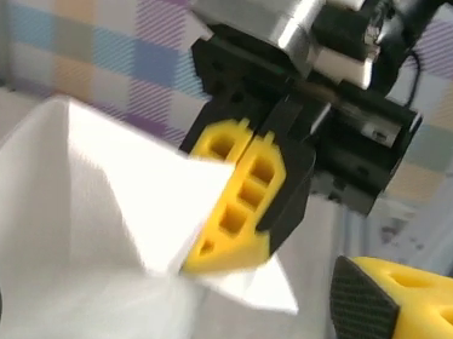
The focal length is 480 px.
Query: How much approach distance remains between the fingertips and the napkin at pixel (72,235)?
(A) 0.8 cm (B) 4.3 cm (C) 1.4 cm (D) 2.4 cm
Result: B
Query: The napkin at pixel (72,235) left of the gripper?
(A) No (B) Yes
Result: B
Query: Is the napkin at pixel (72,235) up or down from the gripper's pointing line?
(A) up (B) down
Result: B
